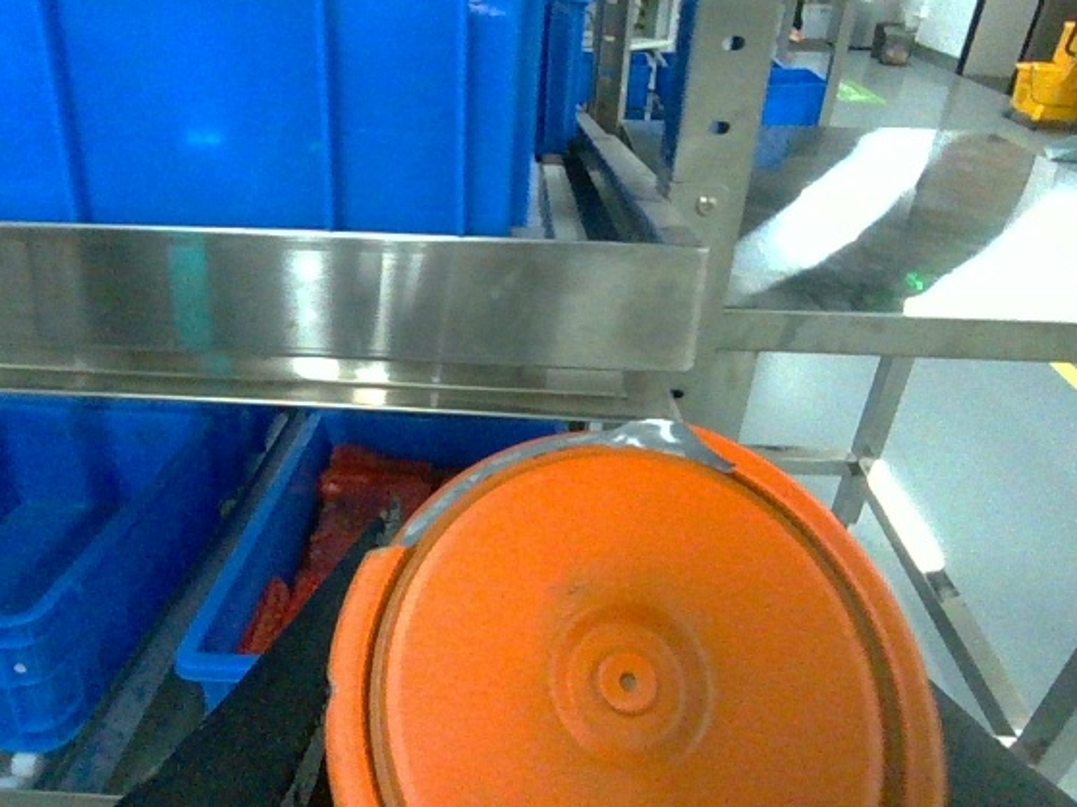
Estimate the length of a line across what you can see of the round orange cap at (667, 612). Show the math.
Physical size ≈ 4.9 cm
Opposite edges: (340, 612), (902, 612)
Size in the image = 902 - 340 = 562 px
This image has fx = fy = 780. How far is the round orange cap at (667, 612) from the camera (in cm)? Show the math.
Depth = focal length · physical size / size in the image = 780 · 4.9 / 562 = 6.8 cm
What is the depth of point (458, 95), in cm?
36.4
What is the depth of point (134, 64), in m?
0.371
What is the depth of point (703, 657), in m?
0.065
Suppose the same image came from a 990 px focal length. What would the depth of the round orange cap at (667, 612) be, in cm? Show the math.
Depth = focal length · physical size / size in the image = 990 · 4.9 / 562 = 8.6 cm
